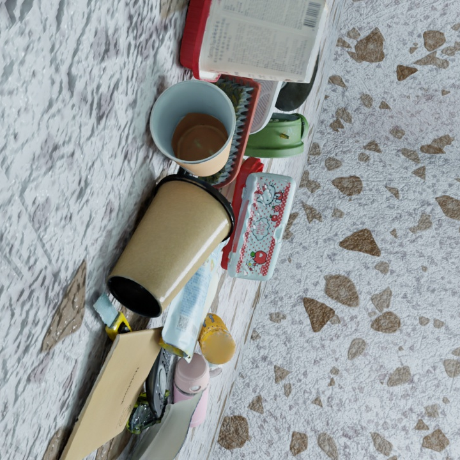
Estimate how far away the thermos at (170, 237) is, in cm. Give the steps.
Edge pixels: (207, 183), (138, 314)
Actual span parallel to the image plane ≈ 14.6 cm
Span in the image = √((207 − 138)² + (314 − 183)²) = 148 px
Focal length ≈ 590 px
Depth = focal length × actual span ÷ span in the image = 590 × 14.6 ÷ 148 = 58.2 cm
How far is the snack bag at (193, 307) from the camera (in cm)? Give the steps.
Edge pixels: (224, 241), (182, 357)
Actual span parallel to the image plane ≈ 15.8 cm
Span in the image = √((224 − 182)² + (357 − 241)²) = 123 px
Depth = focal length × actual span ÷ span in the image = 590 × 15.8 ÷ 123 = 75.8 cm
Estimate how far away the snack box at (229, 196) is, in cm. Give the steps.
Edge pixels: (241, 157), (228, 239)
Actual span parallel to the image plane ≈ 14.5 cm
Span in the image = √((241 − 228)² + (239 − 157)²) = 83 px
Depth = focal length × actual span ÷ span in the image = 590 × 14.5 ÷ 83 = 103.1 cm
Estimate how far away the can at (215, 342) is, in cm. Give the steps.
Edge pixels: (215, 314), (215, 365)
Actual span parallel to the image plane ≈ 9.1 cm
Span in the image = 365 − 314 = 51 px
Depth = focal length × actual span ÷ span in the image = 590 × 9.1 ÷ 51 = 105.3 cm
